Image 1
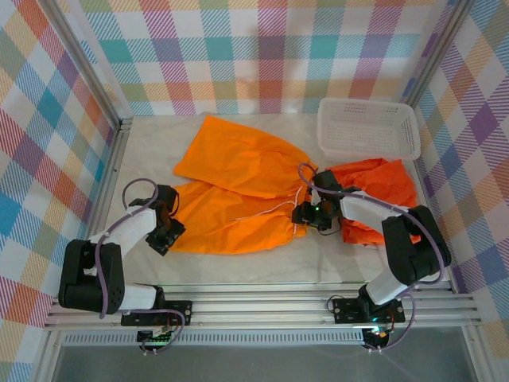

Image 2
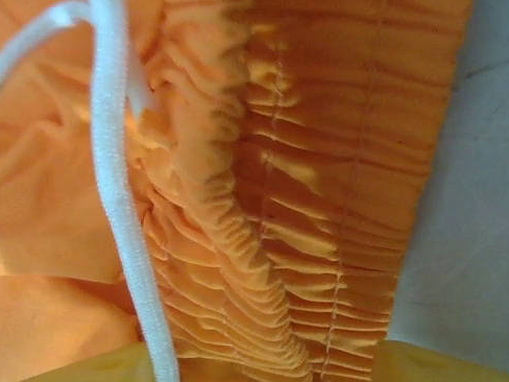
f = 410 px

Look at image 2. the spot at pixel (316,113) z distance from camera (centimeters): 8.0
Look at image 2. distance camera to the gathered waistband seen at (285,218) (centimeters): 8.5
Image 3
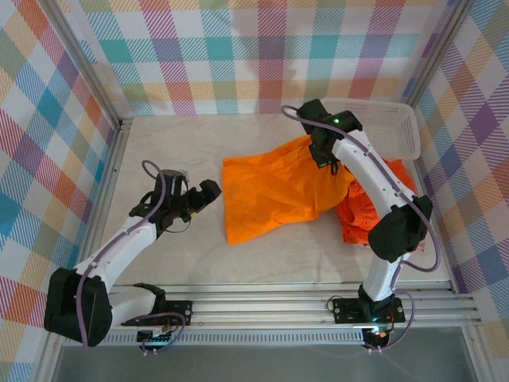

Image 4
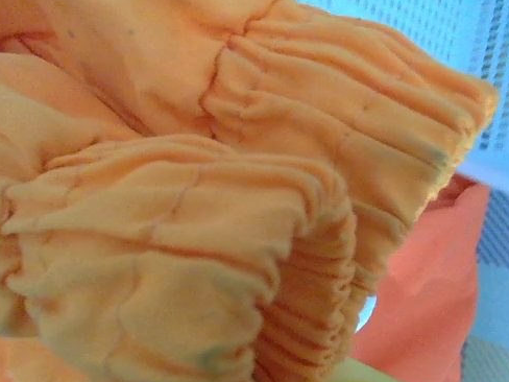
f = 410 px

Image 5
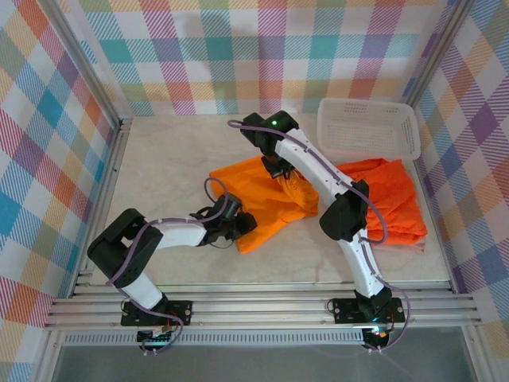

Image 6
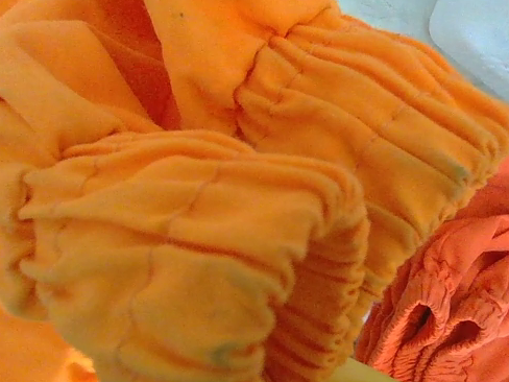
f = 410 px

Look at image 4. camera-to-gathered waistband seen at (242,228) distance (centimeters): 5.6
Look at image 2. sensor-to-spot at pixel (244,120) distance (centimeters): 8.2
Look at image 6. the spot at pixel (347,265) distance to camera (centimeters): 6.4
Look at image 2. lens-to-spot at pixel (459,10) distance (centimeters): 7.2
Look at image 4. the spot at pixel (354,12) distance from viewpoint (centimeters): 37.9
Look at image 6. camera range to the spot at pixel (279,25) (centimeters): 9.3
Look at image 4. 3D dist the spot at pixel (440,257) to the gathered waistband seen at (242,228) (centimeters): 29.4
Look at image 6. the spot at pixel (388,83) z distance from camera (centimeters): 8.2
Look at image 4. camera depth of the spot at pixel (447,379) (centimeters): 32.9
